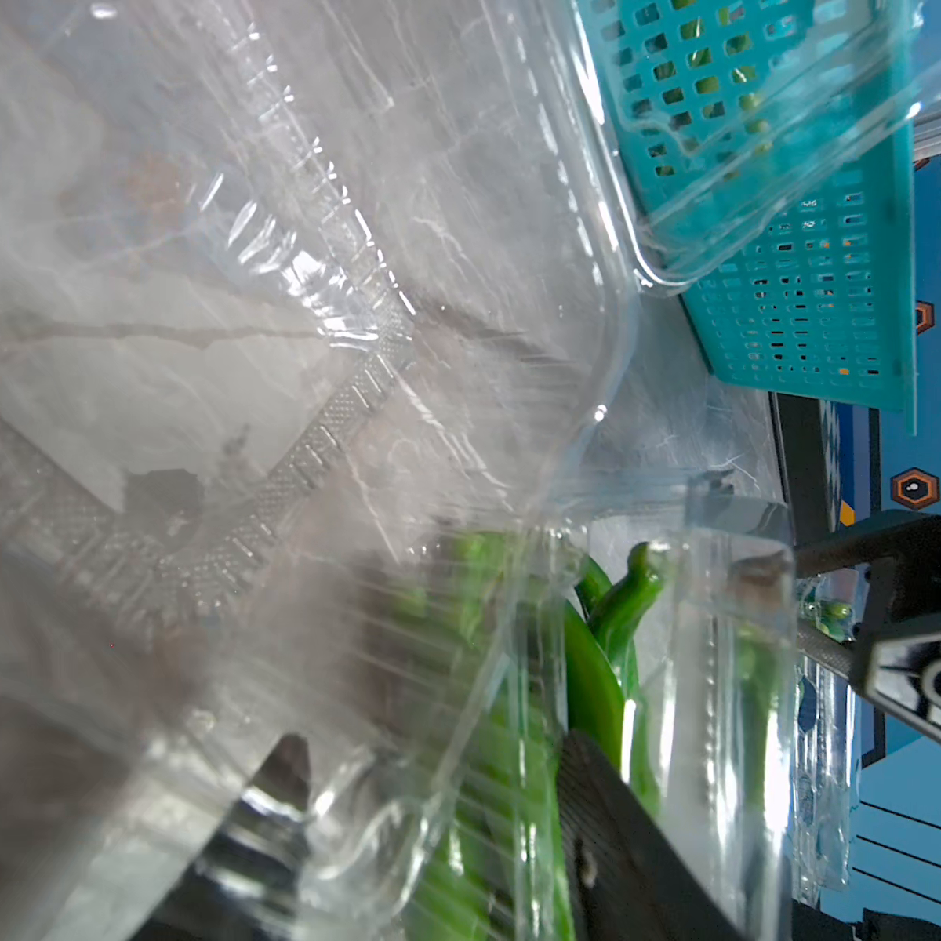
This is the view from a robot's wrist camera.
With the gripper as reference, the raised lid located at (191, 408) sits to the left.
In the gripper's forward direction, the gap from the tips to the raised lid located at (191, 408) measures 1.4in.
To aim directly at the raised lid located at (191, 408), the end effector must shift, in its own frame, up.
